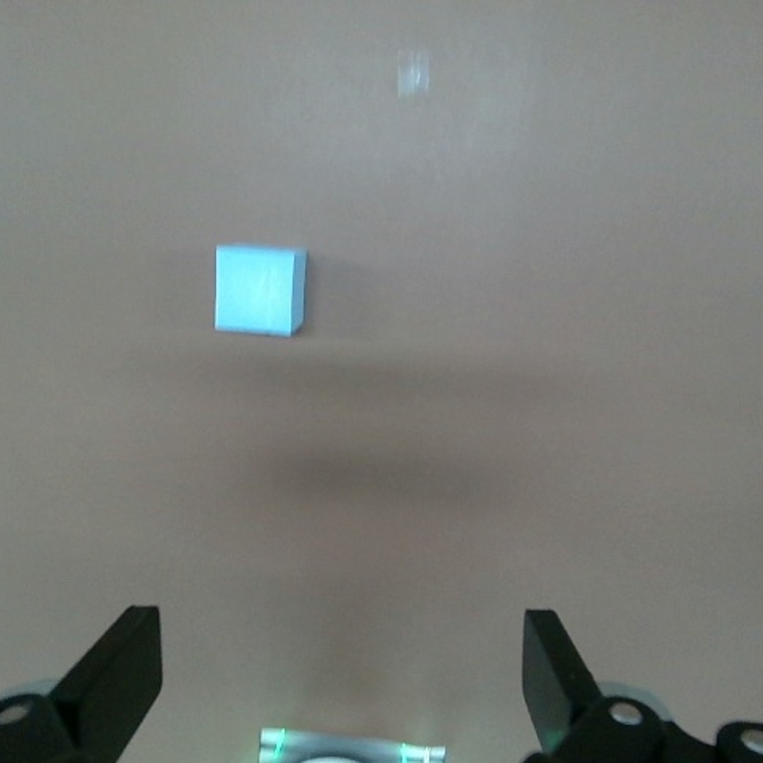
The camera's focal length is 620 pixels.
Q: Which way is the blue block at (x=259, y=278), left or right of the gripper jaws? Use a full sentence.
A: Horizontally, the blue block at (x=259, y=278) is offset from the gripper to the left.
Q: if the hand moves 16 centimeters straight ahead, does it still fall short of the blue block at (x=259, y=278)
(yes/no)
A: Yes.
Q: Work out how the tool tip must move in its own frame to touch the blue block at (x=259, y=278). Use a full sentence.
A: The TCP reaches the blue block at (x=259, y=278) after a tool-frame translation of 8.3 centimeters left, 11.8 centimeters up and 31.0 centimeters forward.
